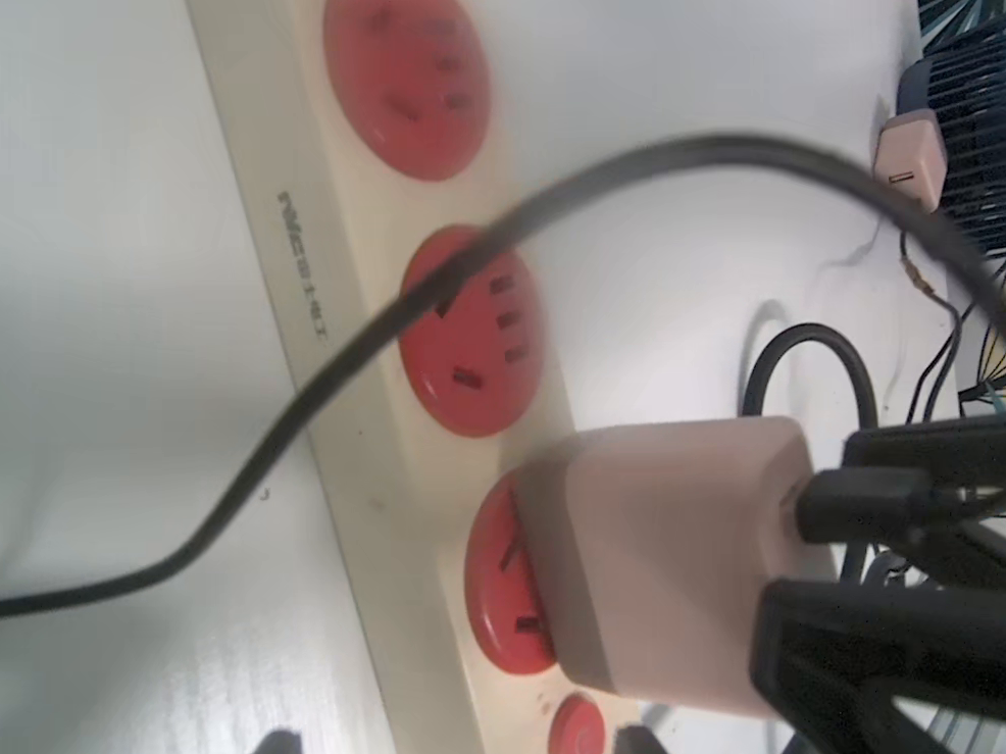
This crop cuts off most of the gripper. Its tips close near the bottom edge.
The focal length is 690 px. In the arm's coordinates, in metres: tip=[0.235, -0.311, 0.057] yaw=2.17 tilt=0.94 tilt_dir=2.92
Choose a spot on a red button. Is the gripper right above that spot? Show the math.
Red button: pixel (576, 743)
Where the gripper would land: (287, 679)
Error right in the image ≈ 0.048 m
Error up in the image ≈ -0.016 m
Image right, in the arm's axes = (cos(yaw), sin(yaw)) = (cos(2.17), sin(2.17)) = (-0.564, 0.826)
Image up, in the arm's axes = (-sin(yaw), cos(yaw)) = (-0.826, -0.564)
Move = error right × image right + error up × image up = 0.048 × (-0.564, 0.826) + (-0.016) × (-0.826, -0.564) = (-0.014, 0.049) m
Goal = tip + move = (0.235, -0.311) + (-0.014, 0.049) = (0.221, -0.262) m
Length of the move = √((-0.014)² + 0.049²) = 0.051 m
Lined up (within 0.02 m)? 0.051 ≥ 0.02, so no
